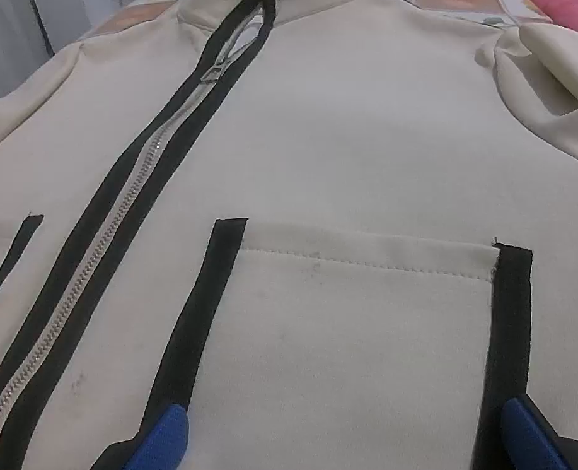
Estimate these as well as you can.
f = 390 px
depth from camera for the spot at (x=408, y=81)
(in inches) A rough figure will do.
It's roughly 8 in from the lens.
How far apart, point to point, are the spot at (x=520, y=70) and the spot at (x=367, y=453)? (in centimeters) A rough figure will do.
I get 24 cm.
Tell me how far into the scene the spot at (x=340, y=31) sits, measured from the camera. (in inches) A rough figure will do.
It's roughly 11 in from the lens.
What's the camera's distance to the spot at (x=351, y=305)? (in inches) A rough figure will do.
Roughly 5 in.
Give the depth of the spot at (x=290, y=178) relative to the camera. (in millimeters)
It's 170 mm away.
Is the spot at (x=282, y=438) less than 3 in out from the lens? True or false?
False
